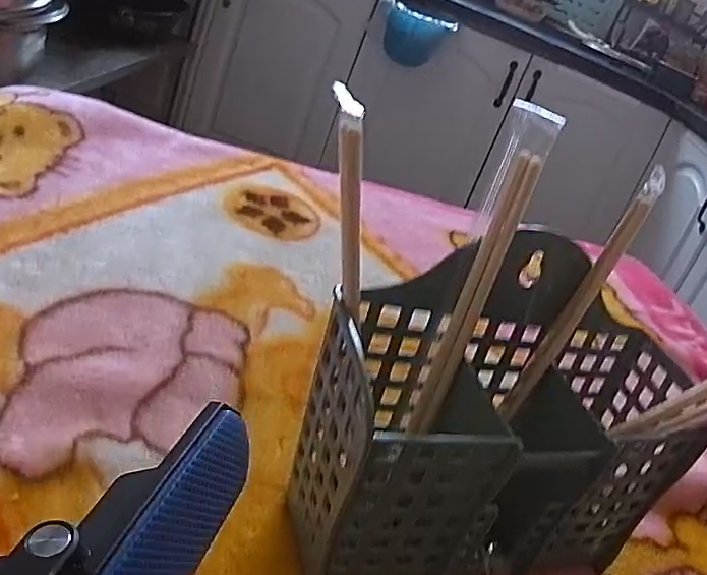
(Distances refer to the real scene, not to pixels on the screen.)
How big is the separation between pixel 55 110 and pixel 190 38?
1069 millimetres

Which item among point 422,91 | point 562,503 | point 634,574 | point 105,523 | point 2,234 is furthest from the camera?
point 422,91

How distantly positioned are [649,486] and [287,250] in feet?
1.086

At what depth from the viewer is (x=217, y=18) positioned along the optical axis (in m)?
1.512

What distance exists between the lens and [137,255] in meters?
0.434

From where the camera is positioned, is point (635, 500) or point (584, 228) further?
point (584, 228)

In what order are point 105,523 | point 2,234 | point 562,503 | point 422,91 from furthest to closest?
point 422,91
point 2,234
point 562,503
point 105,523

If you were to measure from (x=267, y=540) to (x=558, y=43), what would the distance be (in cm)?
148.1

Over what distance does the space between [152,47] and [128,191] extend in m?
1.006

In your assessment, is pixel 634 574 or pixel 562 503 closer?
pixel 562 503

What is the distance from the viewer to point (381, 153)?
1621 millimetres

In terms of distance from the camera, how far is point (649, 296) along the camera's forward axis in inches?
26.31

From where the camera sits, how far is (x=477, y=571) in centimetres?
28.2

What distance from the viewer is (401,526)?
24.2 cm

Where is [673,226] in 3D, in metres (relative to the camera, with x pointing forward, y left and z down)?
(1.306, -0.733, -0.137)

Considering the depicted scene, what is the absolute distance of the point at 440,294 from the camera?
0.267 m

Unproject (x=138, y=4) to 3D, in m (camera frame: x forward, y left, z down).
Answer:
(1.320, 0.538, -0.641)

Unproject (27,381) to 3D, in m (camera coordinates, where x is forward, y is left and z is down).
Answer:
(0.305, 0.179, 0.052)

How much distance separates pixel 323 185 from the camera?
64.2cm

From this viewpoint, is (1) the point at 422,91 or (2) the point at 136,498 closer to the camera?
(2) the point at 136,498

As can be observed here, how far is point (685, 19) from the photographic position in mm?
1706

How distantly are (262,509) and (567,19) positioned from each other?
195.9 centimetres

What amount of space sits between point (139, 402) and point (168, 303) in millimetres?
92
